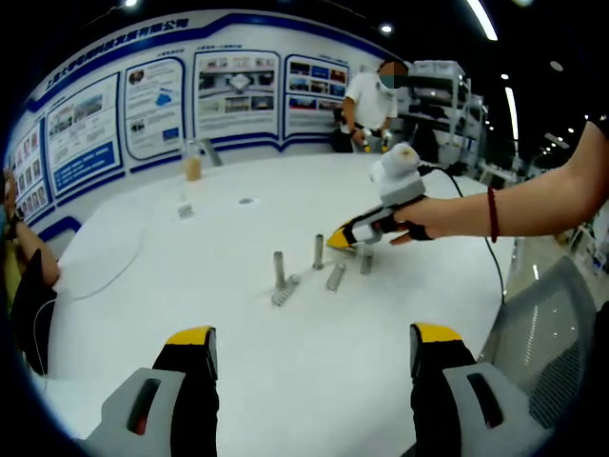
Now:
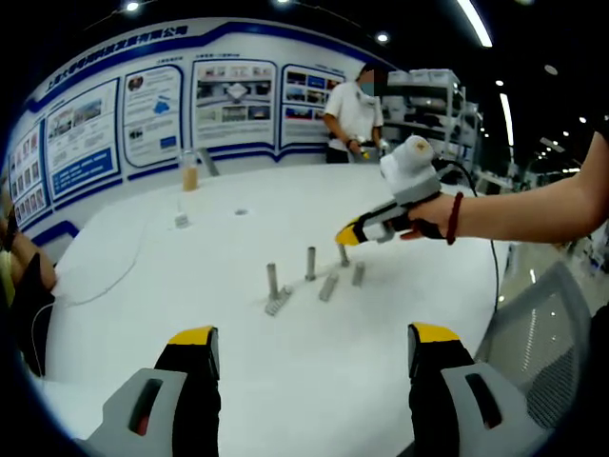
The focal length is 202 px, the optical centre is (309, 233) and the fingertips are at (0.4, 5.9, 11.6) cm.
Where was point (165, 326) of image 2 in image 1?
[166, 320]
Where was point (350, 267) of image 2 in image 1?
[358, 255]
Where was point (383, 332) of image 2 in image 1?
[390, 325]
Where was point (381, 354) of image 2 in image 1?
[384, 350]
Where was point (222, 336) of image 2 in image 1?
[220, 335]
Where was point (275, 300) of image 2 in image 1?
[282, 290]
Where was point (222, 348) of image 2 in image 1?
[221, 346]
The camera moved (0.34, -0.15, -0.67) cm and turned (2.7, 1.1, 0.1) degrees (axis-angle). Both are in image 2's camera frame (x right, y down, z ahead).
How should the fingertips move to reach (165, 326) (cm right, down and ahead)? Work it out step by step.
Match in image 1: (166, 320)
Lens distortion: too large to triangulate
Depth by eye ≈ 20.8 cm
Right of the camera ≈ -20.3 cm
Down from the camera ≈ 13.0 cm
Offset = (right, down, depth) - fingertips = (-20.3, 13.0, 20.8) - (0.4, 5.9, 11.6) = (-20.7, 7.1, 9.2) cm
Is that point where the fingertips would close? no
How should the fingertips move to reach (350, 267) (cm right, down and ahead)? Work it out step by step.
Match in image 1: (358, 255)
Lens distortion: small
Corrected for the turn = (358, 255) rotated by (-2.7, -1.1, -0.1) degrees = (354, 264)
Parallax in x = 354 - 350 = 4 px, too small to triangulate
Depth by eye ≈ 35.7 cm
Right of the camera ≈ 7.4 cm
Down from the camera ≈ 6.0 cm
Offset = (right, down, depth) - fingertips = (7.4, 6.0, 35.7) - (0.4, 5.9, 11.6) = (7.0, 0.1, 24.1) cm
Is that point where the fingertips would close? no
